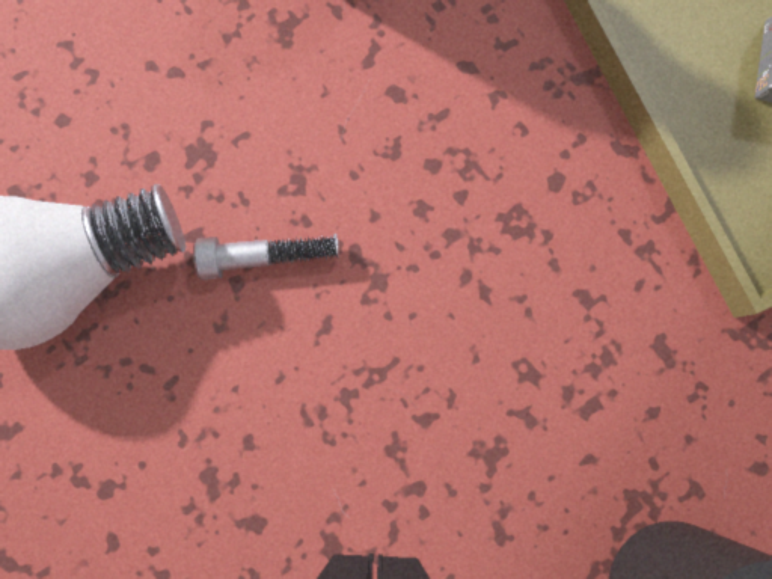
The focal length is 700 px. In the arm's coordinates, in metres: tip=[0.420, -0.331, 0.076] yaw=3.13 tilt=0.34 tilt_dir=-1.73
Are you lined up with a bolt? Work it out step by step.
Bolt: at (257, 254)
Spot straight below the gripper: (357, 466)
Error right in the picture: about -0.041 m
Error up in the picture: about 0.076 m
Picture right, in the arm's axes = (cos(yaw), sin(yaw)) = (cos(3.13), sin(3.13)) = (-1.000, 0.012)
Picture up, in the arm's axes = (-sin(yaw), cos(yaw)) = (-0.012, -1.000)
Move = error right * picture right + error up * picture up = -0.041 * (-1.000, 0.012) + 0.076 * (-0.012, -1.000) = (0.040, -0.076) m
Target = tip + move = (0.420, -0.331) + (0.040, -0.076) = (0.460, -0.407) m
Distance to move = sqrt(0.040^2 + (-0.076)^2) = 0.086 m
Lined up (within 0.02 m)? 0.086 >= 0.02, so no
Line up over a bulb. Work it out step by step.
Bulb: at (74, 257)
Spot straight below the gripper: (357, 466)
Error right in the picture: about -0.095 m
Error up in the picture: about 0.066 m
Picture right, in the arm's axes = (cos(yaw), sin(yaw)) = (cos(3.13), sin(3.13)) = (-1.000, 0.012)
Picture up, in the arm's axes = (-sin(yaw), cos(yaw)) = (-0.012, -1.000)
Move = error right * picture right + error up * picture up = -0.095 * (-1.000, 0.012) + 0.066 * (-0.012, -1.000) = (0.094, -0.067) m
Target = tip + move = (0.420, -0.331) + (0.094, -0.067) = (0.514, -0.398) m
Distance to move = sqrt(0.094^2 + (-0.067)^2) = 0.115 m
Lined up before the move (within 0.02 m)? 0.115 >= 0.02, so no
